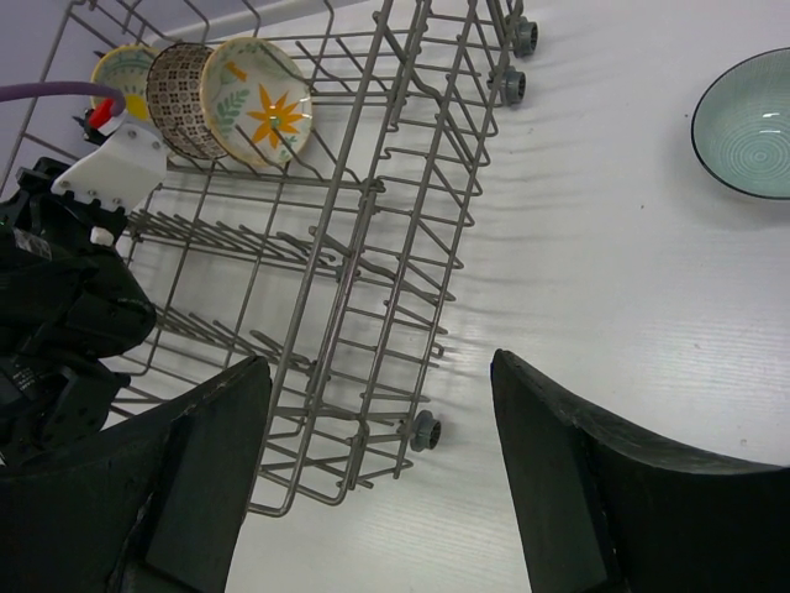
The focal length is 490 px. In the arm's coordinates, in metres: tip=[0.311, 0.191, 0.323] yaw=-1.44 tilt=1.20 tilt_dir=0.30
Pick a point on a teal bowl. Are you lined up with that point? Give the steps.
Teal bowl: pixel (742, 116)
Going straight down, the gripper lands at: (534, 413)
Offset right in the image ≈ 0.179 m
Offset up in the image ≈ 0.211 m
Image right, in the arm's axes = (cos(yaw), sin(yaw)) = (cos(-1.44), sin(-1.44)) = (0.130, -0.991)
Image up, in the arm's axes = (-sin(yaw), cos(yaw)) = (0.991, 0.130)
Move = offset right · image right + offset up · image up = 0.179 · (0.130, -0.991) + 0.211 · (0.991, 0.130) = (0.232, -0.150) m
New position = tip + move = (0.311, 0.191) + (0.232, -0.150) = (0.543, 0.041) m
Distance to move = √(0.232² + (-0.150)²) = 0.276 m
Lined up (within 0.02 m)? 0.276 ≥ 0.02, so no
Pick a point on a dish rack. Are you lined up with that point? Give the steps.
Dish rack: pixel (363, 234)
Going straight down, the gripper lands at: (534, 413)
Offset right in the image ≈ -0.054 m
Offset up in the image ≈ 0.090 m
Image right, in the arm's axes = (cos(yaw), sin(yaw)) = (cos(-1.44), sin(-1.44)) = (0.130, -0.991)
Image up, in the arm's axes = (-sin(yaw), cos(yaw)) = (0.991, 0.130)
Move = offset right · image right + offset up · image up = -0.054 · (0.130, -0.991) + 0.090 · (0.991, 0.130) = (0.082, 0.065) m
New position = tip + move = (0.311, 0.191) + (0.082, 0.065) = (0.393, 0.256) m
Distance to move = √(0.082² + 0.065²) = 0.105 m
Lined up (within 0.02 m)? 0.105 ≥ 0.02, so no
